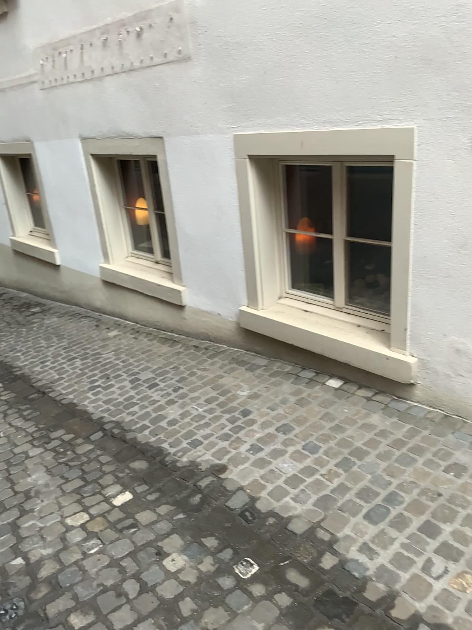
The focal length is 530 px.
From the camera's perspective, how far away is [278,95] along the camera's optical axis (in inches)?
118

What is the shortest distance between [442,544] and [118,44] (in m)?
3.99

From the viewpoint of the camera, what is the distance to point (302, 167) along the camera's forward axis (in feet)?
11.9

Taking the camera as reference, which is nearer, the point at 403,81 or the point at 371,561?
the point at 371,561

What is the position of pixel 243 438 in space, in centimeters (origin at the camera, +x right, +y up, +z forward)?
(5, -70, 282)

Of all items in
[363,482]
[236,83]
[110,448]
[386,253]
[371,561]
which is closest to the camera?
[371,561]

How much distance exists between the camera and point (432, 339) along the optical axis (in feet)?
8.85

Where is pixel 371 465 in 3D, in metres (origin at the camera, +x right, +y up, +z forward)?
(0.64, -0.73, 2.46)

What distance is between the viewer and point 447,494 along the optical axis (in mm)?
2211

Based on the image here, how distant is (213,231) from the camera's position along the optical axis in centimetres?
386

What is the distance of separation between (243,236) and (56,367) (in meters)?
1.96

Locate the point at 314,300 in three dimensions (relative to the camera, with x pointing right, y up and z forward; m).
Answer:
(0.56, 0.06, 3.70)

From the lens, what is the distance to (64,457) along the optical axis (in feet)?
9.50

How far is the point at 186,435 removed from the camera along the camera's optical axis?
9.62 feet

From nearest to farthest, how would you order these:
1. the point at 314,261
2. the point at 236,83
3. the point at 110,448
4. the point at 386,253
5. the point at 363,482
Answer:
the point at 363,482 < the point at 110,448 < the point at 236,83 < the point at 386,253 < the point at 314,261

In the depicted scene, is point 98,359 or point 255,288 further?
point 98,359

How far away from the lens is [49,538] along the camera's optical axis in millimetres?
2234

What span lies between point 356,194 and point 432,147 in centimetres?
109

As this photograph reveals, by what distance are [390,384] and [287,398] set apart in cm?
61

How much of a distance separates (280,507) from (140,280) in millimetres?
3059

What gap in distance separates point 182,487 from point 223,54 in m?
2.52

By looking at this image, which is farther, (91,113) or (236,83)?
(91,113)

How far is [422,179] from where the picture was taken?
247 centimetres
